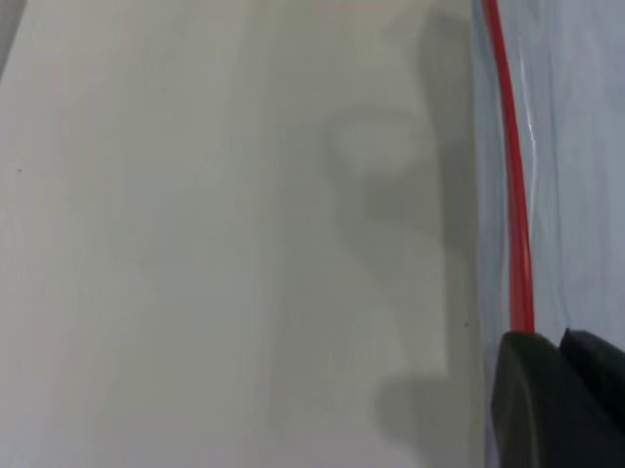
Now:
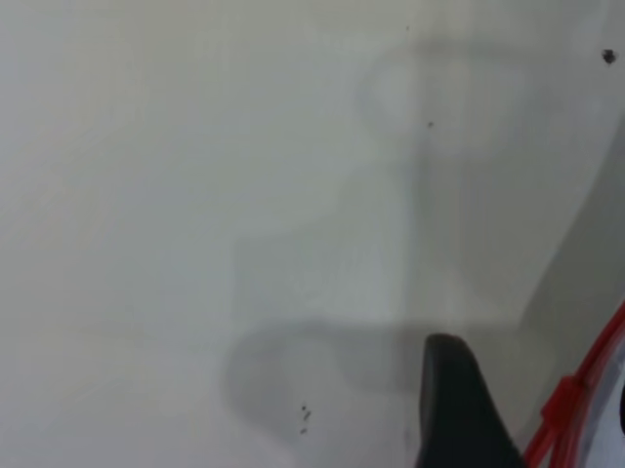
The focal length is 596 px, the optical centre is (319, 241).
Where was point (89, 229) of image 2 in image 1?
[239, 397]
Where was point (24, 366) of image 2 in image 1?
out of view
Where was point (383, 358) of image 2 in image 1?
out of view
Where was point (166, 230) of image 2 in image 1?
[287, 399]
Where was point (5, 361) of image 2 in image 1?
out of view
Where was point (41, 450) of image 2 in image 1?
out of view
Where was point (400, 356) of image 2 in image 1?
out of view
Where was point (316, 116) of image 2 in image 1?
[384, 318]
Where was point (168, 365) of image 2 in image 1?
out of view
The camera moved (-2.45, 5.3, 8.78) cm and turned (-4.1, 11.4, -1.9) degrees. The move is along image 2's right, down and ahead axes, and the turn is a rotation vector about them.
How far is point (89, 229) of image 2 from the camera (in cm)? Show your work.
Same point in image 1: (239, 397)
Lens distortion: small
Without the rotation = (239, 397) rotated by (4.1, -11.4, 1.9) degrees = (111, 354)
Shift in y = 354 - 229 = 125 px
Pixels from centre = 354 - 241 = 113 px
Depth = (focal length * move down - pixels from centre * move ahead) / shift = (596 * 5.3 - 113 * 8.78) / 125 = (3158.8 - 992.14) / 125 = 2166.66 / 125 = 17.3 cm
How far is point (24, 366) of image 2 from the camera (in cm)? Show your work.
Same point in image 1: out of view, so can't triangulate
Depth by eye: about 16.9 cm
